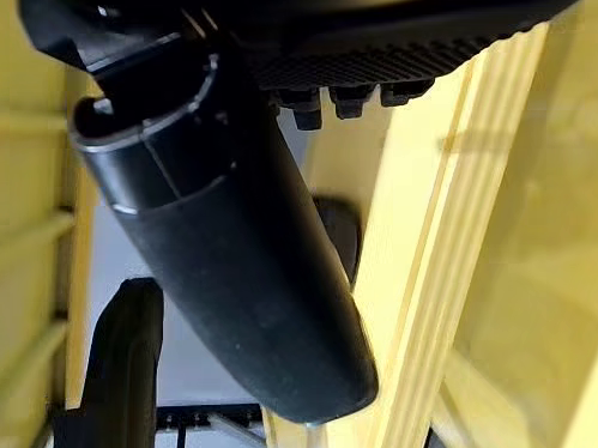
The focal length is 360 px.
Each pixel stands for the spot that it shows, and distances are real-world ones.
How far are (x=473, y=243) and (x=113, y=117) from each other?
0.20 metres

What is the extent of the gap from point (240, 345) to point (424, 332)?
6.87 inches

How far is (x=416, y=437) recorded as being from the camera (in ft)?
0.76

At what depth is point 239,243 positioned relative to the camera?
0.215 ft

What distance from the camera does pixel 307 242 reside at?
0.07 m

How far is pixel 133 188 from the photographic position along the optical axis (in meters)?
0.06

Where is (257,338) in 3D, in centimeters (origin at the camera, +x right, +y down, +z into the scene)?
(-0.9, 2.4, 7.7)

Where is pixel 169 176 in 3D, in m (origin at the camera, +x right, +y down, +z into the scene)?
(-0.020, -0.007, 0.058)

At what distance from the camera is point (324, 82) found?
7.8 cm

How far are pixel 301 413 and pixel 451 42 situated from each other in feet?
0.29

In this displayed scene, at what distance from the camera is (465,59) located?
70 mm

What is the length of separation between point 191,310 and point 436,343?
19.2 cm

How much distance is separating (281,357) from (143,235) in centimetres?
3.9

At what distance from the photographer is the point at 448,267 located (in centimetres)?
21.4

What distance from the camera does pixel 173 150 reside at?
0.180 feet

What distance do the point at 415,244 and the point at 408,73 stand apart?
0.542 ft

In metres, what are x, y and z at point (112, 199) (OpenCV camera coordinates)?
(-0.032, -0.004, 0.063)

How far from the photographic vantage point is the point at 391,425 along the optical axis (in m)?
0.23
